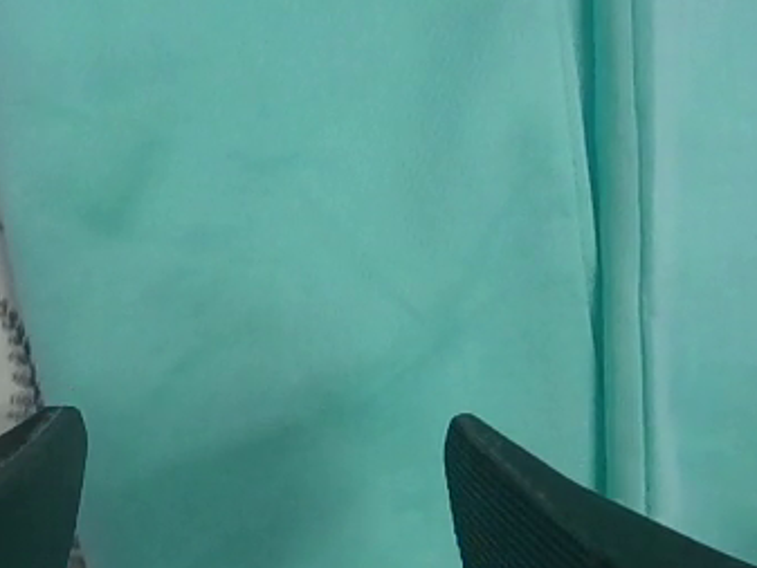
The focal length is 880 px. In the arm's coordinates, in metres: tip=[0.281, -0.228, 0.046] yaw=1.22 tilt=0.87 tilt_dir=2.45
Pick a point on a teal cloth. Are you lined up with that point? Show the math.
Teal cloth: at (335, 59)
Spot straight below the gripper: (210, 409)
Gap right in the image ≈ 0.026 m
Gap up in the image ≈ 0.069 m
Image right, in the arm's axes = (cos(yaw), sin(yaw)) = (cos(1.22), sin(1.22)) = (0.344, 0.939)
Image up, in the arm's axes = (-sin(yaw), cos(yaw)) = (-0.939, 0.344)
Move = gap right × image right + gap up × image up = 0.026 × (0.344, 0.939) + 0.069 × (-0.939, 0.344) = (-0.056, 0.048) m
New position = tip + move = (0.281, -0.228) + (-0.056, 0.048) = (0.225, -0.180) m
Distance to move = √((-0.056)² + 0.048²) = 0.074 m
Lined up (within 0.02 m)? 0.074 ≥ 0.02, so no
